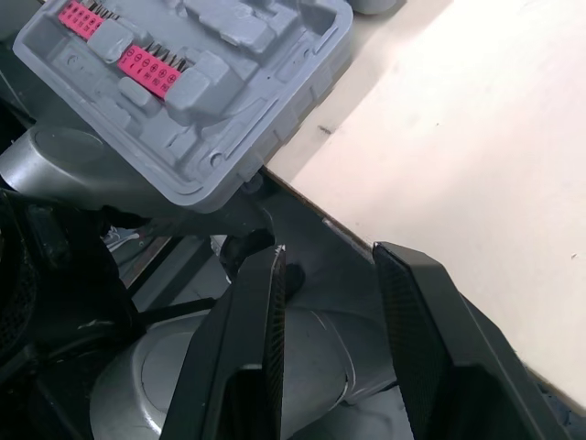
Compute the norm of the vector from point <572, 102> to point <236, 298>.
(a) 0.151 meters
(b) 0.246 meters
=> a
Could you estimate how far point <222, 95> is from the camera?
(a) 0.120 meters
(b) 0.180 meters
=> b
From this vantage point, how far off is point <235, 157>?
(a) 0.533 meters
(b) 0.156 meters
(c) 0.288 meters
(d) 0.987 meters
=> b
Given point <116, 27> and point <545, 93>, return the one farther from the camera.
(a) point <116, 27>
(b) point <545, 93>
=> a
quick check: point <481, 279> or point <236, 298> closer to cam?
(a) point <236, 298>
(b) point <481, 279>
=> a
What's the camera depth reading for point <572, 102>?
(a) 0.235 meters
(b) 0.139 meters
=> b
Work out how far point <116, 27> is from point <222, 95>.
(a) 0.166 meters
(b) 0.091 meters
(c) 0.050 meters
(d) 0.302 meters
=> b
